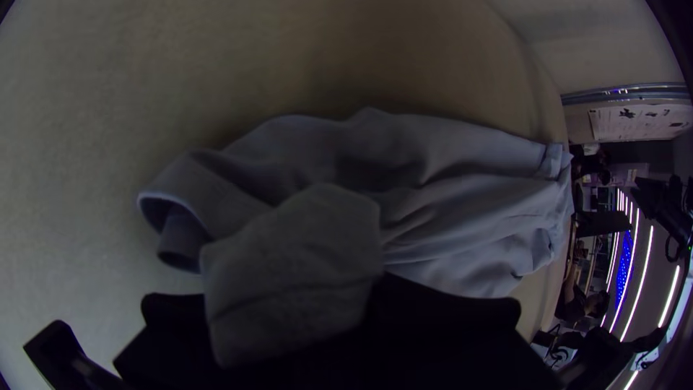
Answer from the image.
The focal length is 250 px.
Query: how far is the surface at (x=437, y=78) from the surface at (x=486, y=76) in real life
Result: 4.1in
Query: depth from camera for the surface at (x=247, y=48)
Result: 4.0in
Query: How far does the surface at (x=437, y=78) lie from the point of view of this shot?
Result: 6.5in
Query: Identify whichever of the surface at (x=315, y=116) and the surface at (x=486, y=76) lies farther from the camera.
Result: the surface at (x=486, y=76)
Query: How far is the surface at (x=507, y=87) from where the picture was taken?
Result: 9.3in
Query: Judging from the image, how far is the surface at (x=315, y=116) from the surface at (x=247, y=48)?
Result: 2.0in
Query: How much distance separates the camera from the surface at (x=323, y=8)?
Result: 4.6in
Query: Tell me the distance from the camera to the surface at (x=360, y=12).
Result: 5.1in
